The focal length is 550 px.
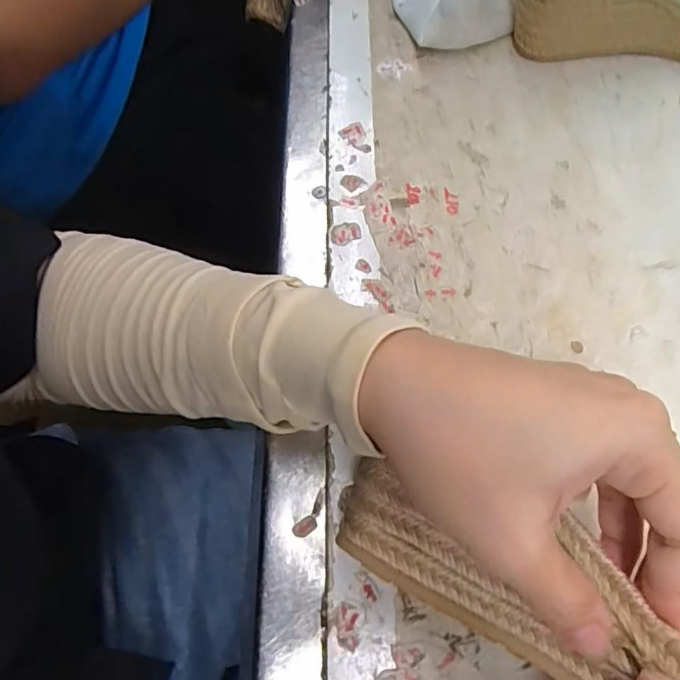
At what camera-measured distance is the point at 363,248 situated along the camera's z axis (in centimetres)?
29.2

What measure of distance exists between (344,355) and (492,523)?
0.06 meters

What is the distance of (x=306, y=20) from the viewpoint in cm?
38.8

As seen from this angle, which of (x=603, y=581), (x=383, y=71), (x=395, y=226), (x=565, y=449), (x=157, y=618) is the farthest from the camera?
(x=157, y=618)

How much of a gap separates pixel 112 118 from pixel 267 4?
9.84 inches

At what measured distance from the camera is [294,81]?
362mm

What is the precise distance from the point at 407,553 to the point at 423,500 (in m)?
0.05

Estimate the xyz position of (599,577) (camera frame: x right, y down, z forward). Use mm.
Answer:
(88, 79, 184)

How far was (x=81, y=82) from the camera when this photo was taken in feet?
1.57

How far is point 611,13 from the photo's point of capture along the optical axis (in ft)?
0.98

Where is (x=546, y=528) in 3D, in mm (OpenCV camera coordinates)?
(59, 53, 157)

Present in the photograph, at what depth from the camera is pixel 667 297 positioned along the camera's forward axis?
274mm

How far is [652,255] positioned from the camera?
28.3 cm

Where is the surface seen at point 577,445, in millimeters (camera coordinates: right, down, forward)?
(66, 29, 149)

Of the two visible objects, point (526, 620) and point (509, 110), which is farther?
point (509, 110)

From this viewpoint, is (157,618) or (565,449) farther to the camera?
(157,618)

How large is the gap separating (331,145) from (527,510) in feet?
0.80

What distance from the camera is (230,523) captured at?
41.4 centimetres

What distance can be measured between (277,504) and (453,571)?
96 mm

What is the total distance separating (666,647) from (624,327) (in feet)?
0.49

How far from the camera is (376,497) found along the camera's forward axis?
21.3cm

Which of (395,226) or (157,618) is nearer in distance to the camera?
(395,226)

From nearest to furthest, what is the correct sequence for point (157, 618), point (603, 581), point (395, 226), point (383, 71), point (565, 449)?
point (565, 449) → point (603, 581) → point (395, 226) → point (383, 71) → point (157, 618)
